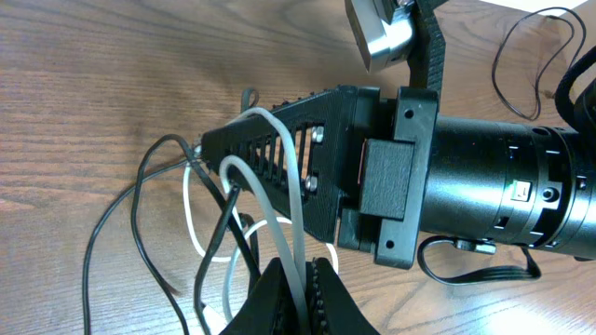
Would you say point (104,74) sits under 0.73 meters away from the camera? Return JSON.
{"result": true}
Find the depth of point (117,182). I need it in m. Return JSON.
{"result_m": 0.322}
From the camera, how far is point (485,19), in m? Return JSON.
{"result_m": 0.662}
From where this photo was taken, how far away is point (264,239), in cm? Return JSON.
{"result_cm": 37.8}
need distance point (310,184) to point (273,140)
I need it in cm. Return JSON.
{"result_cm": 2.8}
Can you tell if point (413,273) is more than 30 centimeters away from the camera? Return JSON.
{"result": true}
